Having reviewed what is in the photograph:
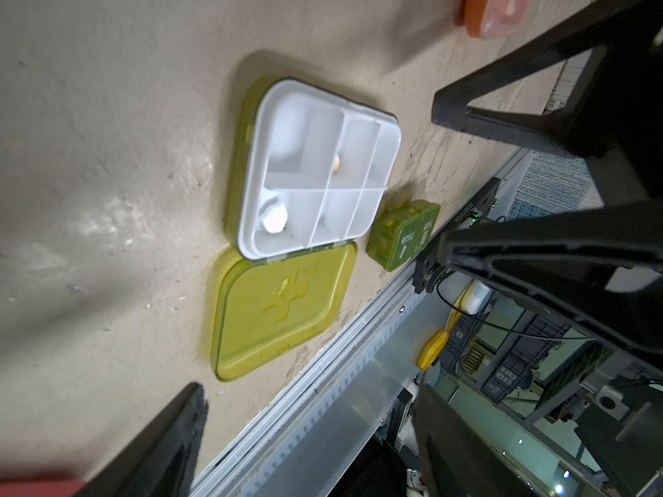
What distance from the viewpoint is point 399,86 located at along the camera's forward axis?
5.70 inches

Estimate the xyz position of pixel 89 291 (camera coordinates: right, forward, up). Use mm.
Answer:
(-75, 81, -12)

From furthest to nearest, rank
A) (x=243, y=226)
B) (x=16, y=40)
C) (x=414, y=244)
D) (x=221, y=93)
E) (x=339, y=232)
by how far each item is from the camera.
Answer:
(x=414, y=244) → (x=339, y=232) → (x=243, y=226) → (x=221, y=93) → (x=16, y=40)

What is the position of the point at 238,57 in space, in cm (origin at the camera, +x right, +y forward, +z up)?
(-2.9, 8.2, 5.5)

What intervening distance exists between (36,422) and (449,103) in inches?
8.38

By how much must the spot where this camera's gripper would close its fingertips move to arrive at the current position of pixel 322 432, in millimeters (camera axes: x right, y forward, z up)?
(-6, 257, -167)

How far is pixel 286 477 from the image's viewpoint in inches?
12.87

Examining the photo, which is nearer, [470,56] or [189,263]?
[189,263]

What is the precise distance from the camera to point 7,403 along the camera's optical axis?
0.079 metres

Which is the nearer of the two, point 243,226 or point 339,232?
point 243,226

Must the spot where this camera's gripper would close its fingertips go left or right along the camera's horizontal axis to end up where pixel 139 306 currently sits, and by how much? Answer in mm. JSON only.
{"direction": "left", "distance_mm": 63}

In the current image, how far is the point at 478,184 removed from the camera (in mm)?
356

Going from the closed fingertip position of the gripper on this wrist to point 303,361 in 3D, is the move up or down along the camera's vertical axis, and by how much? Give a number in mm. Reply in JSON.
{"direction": "down", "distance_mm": 36}

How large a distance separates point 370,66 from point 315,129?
4.1 cm

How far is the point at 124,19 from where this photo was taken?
0.198 ft

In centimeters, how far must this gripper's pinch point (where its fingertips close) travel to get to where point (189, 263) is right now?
6.4

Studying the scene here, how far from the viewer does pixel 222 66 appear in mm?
80

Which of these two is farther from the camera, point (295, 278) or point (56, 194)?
point (295, 278)

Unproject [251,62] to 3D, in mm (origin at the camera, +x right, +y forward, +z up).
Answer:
(-26, 86, 56)

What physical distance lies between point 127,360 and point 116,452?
2.06 inches

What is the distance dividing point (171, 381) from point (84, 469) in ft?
0.147

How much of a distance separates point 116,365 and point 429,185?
9.12 inches

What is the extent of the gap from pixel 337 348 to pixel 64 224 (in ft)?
0.757

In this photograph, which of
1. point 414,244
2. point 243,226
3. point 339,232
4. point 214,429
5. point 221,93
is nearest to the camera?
point 221,93

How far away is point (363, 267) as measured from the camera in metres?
0.229

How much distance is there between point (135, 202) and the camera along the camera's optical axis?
8.0 centimetres

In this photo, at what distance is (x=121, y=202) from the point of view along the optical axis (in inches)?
3.03
